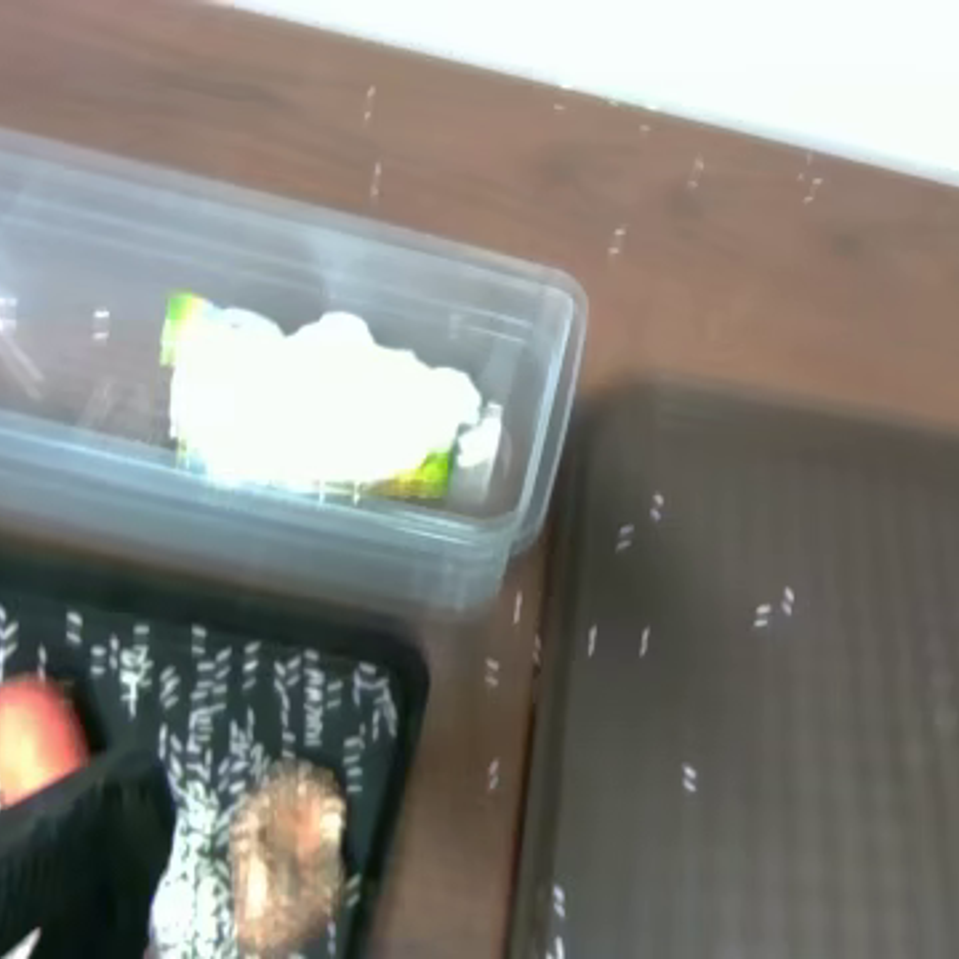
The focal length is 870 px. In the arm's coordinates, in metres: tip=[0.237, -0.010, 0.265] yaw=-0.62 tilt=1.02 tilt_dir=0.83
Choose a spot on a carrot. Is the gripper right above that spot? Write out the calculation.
Carrot: pixel (27, 725)
Spot straight below the gripper: (437, 941)
Error right in the picture: about -0.154 m
Error up in the picture: about 0.063 m
Picture right, in the arm's axes = (cos(yaw), sin(yaw)) = (cos(-0.62), sin(-0.62)) = (0.814, -0.581)
Picture up, in the arm's axes = (-sin(yaw), cos(yaw)) = (0.581, 0.814)
Move = error right * picture right + error up * picture up = -0.154 * (0.814, -0.581) + 0.063 * (0.581, 0.814) = (-0.089, 0.141) m
New position = tip + move = (0.237, -0.010) + (-0.089, 0.141) = (0.148, 0.131) m
Distance to move = sqrt((-0.089)^2 + 0.141^2) = 0.167 m
Lined up (within 0.02 m)? 0.167 >= 0.02, so no
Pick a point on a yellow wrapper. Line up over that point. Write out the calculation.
Yellow wrapper: pixel (201, 336)
Spot straight below the gripper: (437, 941)
Error right in the picture: about -0.128 m
Error up in the picture: about 0.229 m
Picture right, in the arm's axes = (cos(yaw), sin(yaw)) = (cos(-0.62), sin(-0.62)) = (0.814, -0.581)
Picture up, in the arm's axes = (-sin(yaw), cos(yaw)) = (0.581, 0.814)
Move = error right * picture right + error up * picture up = -0.128 * (0.814, -0.581) + 0.229 * (0.581, 0.814) = (0.029, 0.261) m
New position = tip + move = (0.237, -0.010) + (0.029, 0.261) = (0.266, 0.251) m
Distance to move = sqrt(0.029^2 + 0.261^2) = 0.263 m
Lined up before moving (within 0.02 m)? 0.263 >= 0.02, so no
